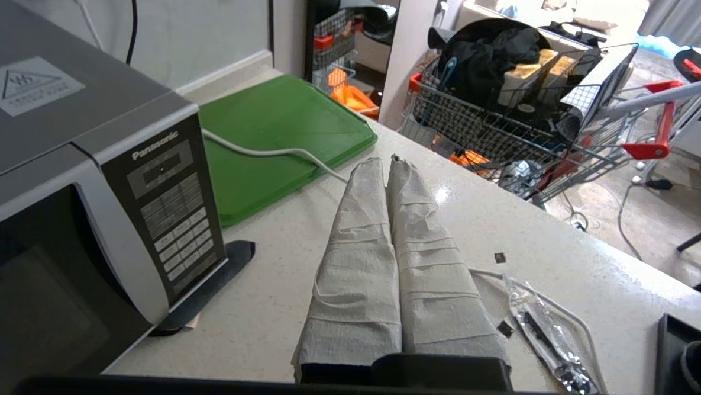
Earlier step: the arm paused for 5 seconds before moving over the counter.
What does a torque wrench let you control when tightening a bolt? How much turning force is applied
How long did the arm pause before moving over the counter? 5 seconds
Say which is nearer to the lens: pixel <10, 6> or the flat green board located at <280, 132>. pixel <10, 6>
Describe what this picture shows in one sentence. Two wrapped gripper fingers reach over a pale speckled countertop with a Panasonic microwave and a green board on it, while a loaded shopping cart stands on the floor beyond.
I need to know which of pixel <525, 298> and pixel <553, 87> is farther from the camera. pixel <553, 87>
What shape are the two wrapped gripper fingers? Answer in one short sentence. They are long and taper towards their tips.
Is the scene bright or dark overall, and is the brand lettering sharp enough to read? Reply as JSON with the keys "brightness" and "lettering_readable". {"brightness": "bright", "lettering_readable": true}
